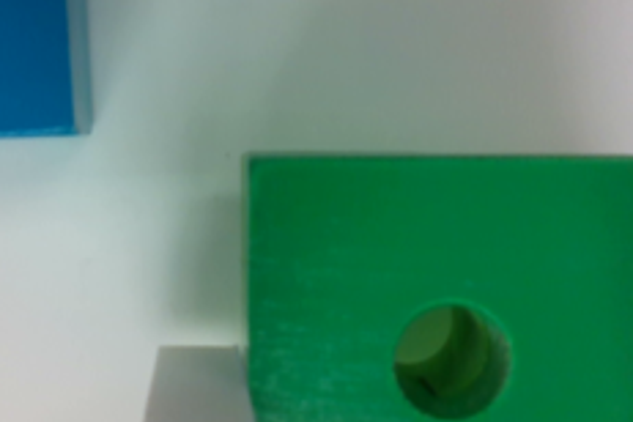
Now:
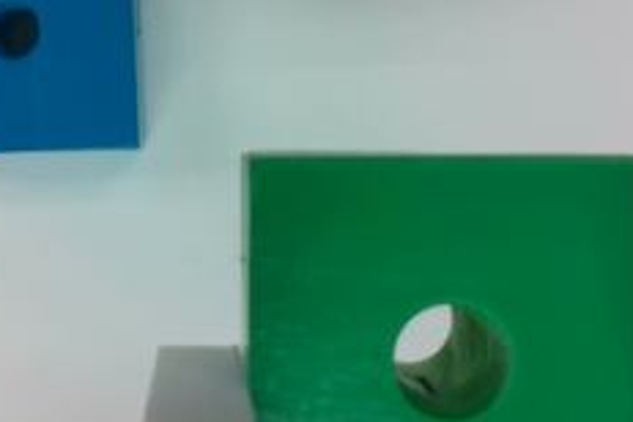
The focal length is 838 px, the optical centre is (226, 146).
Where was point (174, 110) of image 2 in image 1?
[138, 76]
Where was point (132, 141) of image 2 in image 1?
[64, 123]
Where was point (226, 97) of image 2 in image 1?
[223, 53]
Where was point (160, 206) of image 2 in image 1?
[117, 232]
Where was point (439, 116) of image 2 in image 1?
[569, 82]
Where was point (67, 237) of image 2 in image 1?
out of view
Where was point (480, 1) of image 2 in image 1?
out of view
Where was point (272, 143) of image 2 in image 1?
[299, 128]
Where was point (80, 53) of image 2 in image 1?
out of view
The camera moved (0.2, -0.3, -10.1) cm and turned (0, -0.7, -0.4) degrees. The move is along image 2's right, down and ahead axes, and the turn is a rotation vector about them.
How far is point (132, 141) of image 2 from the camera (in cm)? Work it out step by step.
In image 1: (64, 123)
Lens distortion: small
Without the rotation = (64, 123) rotated by (0, 0.7, 0.4) degrees = (75, 122)
Parallax in x = 75 − 132 = -57 px
Pixels from centre = 75 − 226 = -151 px
Depth = (focal length × move right − pixels from centre × move ahead) / parallax = (838 × 0.2 − (-151) × (-10.1)) / (-57) = (167.6 − 1525.1) / (-57) = -1357.5 / (-57) = 23.8 cm
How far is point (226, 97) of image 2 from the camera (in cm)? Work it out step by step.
In image 1: (223, 53)
Lens distortion: small
Without the rotation = (223, 53) rotated by (0, 0.7, 0.4) degrees = (234, 53)
Parallax in y = 53 − 97 = -44 px
Pixels from centre = 53 − 146 = -93 px
Depth = (focal length × move down − pixels from centre × move ahead) / parallax = (838 × (-0.3) − (-93) × (-10.1)) / (-44) = (-251.4 − 939.3) / (-44) = -1190.7 / (-44) = 27.1 cm
